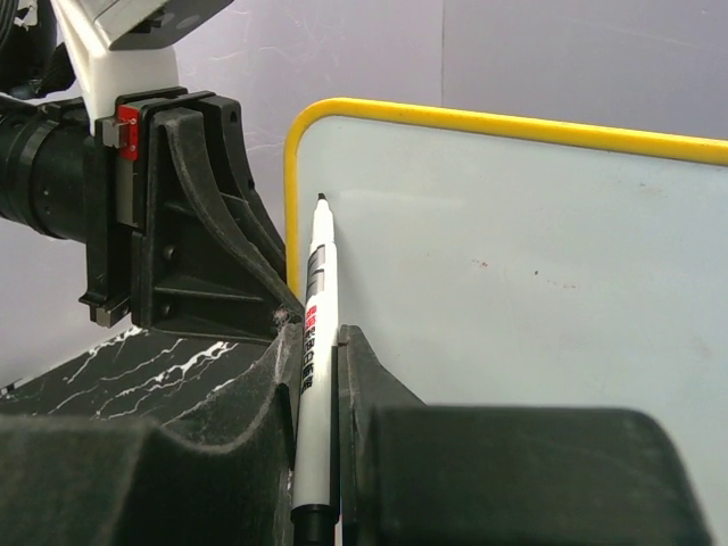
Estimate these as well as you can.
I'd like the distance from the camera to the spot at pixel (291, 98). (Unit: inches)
The spot at pixel (291, 98) sits about 23.9 in away.
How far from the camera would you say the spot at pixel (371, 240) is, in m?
About 0.204 m from the camera.
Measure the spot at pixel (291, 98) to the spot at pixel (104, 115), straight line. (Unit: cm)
That's roughly 44.9 cm.
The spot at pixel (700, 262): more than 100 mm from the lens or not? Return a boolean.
True
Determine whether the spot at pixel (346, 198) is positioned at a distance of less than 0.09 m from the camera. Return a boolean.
False
